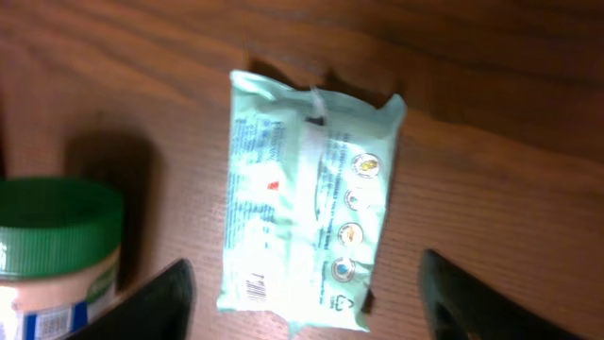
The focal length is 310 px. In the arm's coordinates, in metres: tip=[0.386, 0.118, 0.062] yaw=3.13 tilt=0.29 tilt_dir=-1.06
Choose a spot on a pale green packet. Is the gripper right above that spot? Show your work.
Pale green packet: pixel (313, 138)
Going straight down, the gripper lands at: (316, 221)
Gap right in the image ≈ -0.001 m
Gap up in the image ≈ 0.041 m
Image right, in the arm's axes = (cos(yaw), sin(yaw)) = (cos(3.13), sin(3.13)) = (-1.000, 0.012)
Image up, in the arm's axes = (-sin(yaw), cos(yaw)) = (-0.012, -1.000)
Move = gap right * image right + gap up * image up = -0.001 * (-1.000, 0.012) + 0.041 * (-0.012, -1.000) = (0.001, -0.041) m
Goal = tip + move = (0.386, 0.118) + (0.001, -0.041) = (0.387, 0.077) m
Distance to move = sqrt(0.001^2 + (-0.041)^2) = 0.041 m
Lined up (within 0.02 m)? 0.041 >= 0.02, so no
